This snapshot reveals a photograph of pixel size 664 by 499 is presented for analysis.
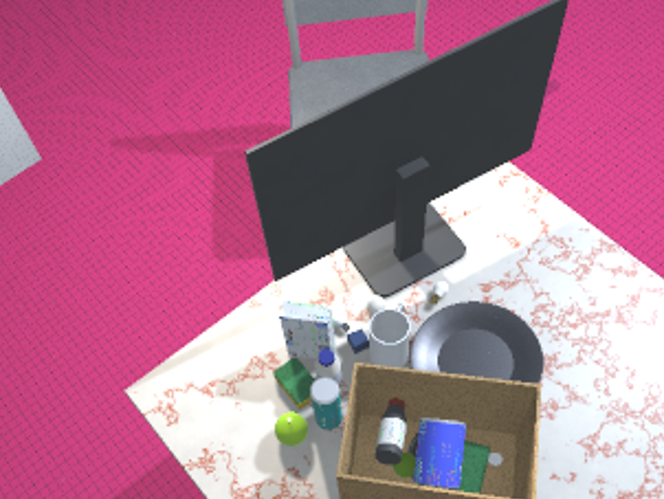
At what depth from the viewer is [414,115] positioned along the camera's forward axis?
133.7 centimetres

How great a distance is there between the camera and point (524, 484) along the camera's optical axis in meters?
1.23

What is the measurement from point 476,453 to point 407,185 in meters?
0.49

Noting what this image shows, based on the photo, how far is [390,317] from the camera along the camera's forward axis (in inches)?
58.00

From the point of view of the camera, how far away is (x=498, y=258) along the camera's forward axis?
163.4 cm

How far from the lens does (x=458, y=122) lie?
1419mm

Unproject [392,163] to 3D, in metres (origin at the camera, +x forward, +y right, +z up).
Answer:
(1.405, 0.107, 0.149)

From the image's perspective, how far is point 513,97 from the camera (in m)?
1.46

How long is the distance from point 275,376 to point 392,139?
19.56 inches

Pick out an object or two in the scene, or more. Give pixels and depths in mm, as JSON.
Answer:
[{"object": "plate", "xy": [478, 344], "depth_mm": 1520}, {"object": "sponge", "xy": [295, 381], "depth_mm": 1464}, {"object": "can", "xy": [440, 453], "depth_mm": 1205}, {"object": "box", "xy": [306, 328], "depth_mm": 1424}]

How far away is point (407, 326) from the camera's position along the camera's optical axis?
1446 mm

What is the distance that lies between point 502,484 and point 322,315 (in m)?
0.45

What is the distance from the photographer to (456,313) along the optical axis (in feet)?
5.08

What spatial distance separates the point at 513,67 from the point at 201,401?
83.4 centimetres

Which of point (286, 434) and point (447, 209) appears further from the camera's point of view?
point (447, 209)

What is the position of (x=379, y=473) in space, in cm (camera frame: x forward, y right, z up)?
(138.2, 8.9, -41.2)
